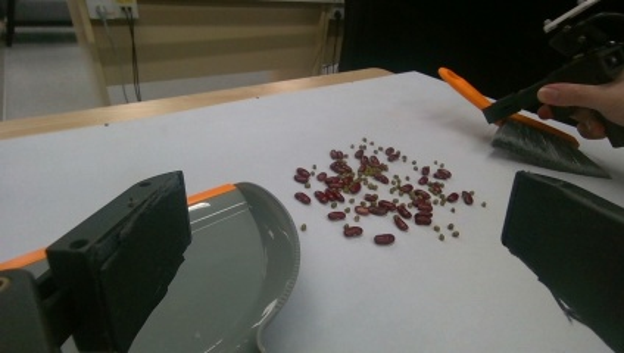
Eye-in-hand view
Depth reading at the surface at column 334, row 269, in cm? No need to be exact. 22
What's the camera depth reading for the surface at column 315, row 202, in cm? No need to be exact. 28
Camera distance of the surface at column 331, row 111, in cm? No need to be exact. 46
